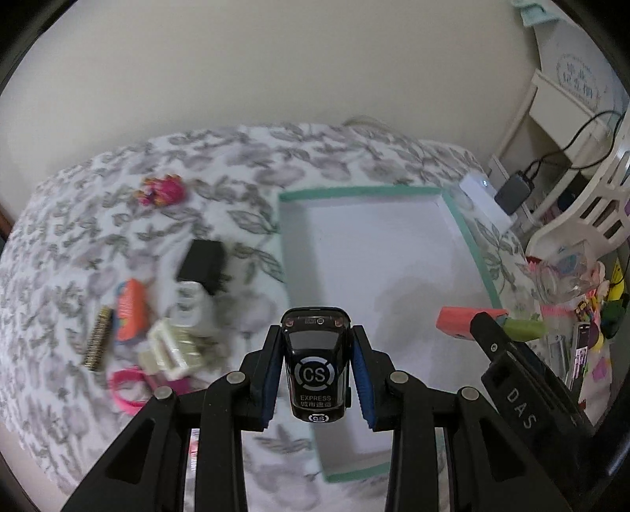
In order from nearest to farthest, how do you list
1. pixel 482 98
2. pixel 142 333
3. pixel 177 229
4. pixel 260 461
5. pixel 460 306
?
1. pixel 260 461
2. pixel 142 333
3. pixel 460 306
4. pixel 177 229
5. pixel 482 98

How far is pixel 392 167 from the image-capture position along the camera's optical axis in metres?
0.352

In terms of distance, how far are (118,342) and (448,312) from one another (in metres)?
0.344

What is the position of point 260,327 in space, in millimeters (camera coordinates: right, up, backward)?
(-53, -55, -230)

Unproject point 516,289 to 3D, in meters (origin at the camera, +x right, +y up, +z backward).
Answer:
(0.303, -0.027, -0.267)

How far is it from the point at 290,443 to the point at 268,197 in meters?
0.284

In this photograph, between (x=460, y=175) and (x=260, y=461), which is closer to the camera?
(x=260, y=461)

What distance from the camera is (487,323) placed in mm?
132

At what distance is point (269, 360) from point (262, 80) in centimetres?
46.4

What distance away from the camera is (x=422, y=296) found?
0.251 metres

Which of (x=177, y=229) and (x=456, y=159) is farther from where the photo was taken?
(x=456, y=159)

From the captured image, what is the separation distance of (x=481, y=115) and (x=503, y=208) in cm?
26.1

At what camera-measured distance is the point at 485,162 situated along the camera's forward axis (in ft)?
1.530

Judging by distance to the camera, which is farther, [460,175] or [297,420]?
[460,175]

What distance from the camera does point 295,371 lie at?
101mm

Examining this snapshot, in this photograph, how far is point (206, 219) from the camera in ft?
0.934

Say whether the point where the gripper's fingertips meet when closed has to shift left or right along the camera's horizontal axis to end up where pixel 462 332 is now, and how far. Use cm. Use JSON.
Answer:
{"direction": "right", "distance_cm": 11.7}

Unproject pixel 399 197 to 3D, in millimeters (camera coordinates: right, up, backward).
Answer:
(116, 100, -305)

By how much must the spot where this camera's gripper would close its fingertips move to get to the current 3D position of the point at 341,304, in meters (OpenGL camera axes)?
(0.028, 0.001, -0.112)

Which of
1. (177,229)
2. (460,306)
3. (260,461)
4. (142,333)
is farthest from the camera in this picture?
(177,229)

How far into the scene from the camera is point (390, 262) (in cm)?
26.8

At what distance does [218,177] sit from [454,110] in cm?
48.7

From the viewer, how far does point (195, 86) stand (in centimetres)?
32.3

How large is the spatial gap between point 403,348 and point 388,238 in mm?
132

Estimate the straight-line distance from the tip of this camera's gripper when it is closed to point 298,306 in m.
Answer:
0.109

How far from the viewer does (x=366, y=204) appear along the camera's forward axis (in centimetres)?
30.4

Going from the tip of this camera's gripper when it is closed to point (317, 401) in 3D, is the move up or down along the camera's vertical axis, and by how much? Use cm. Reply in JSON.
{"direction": "down", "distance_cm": 2.5}
